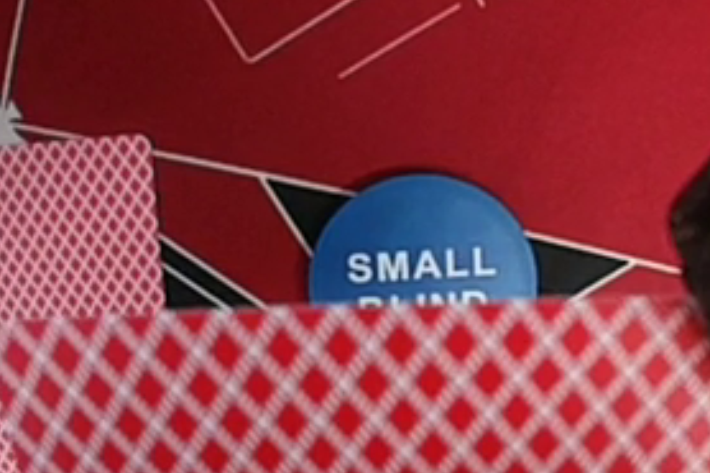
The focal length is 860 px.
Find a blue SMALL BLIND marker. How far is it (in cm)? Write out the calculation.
Location: (425, 241)
Edge pixels: (320, 240), (527, 240)
Span in the image = 527 − 320 = 207 px
Actual span ≈ 4.4 cm
Depth = focal length × actual span / span in the image = 860 × 4.4 / 207 = 18.3 cm
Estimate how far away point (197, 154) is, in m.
0.175
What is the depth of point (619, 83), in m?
0.176
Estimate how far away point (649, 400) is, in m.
0.060
